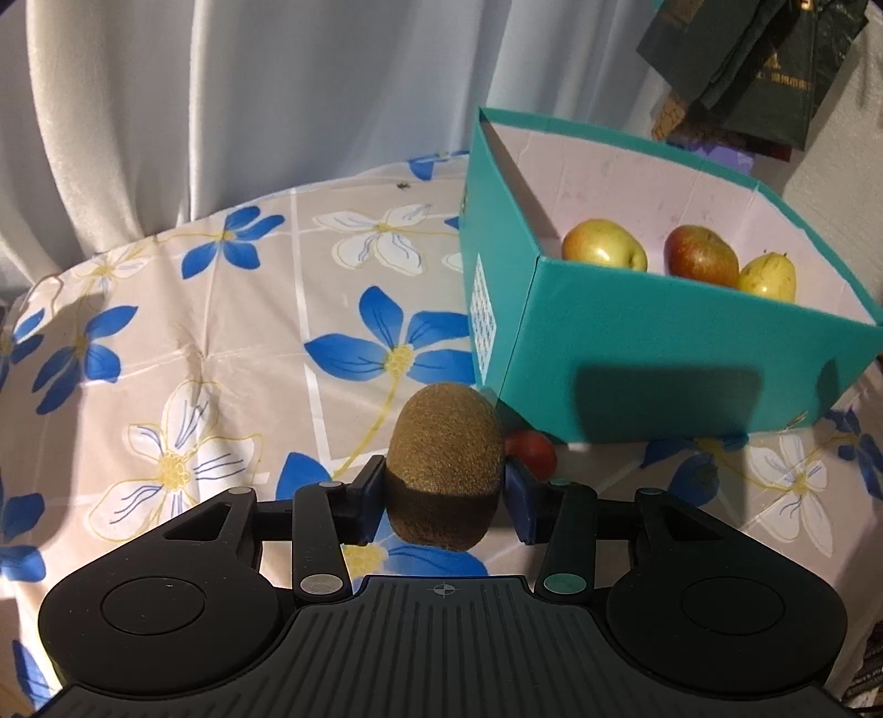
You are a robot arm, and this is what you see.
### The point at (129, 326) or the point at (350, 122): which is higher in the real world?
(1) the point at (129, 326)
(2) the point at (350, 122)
2

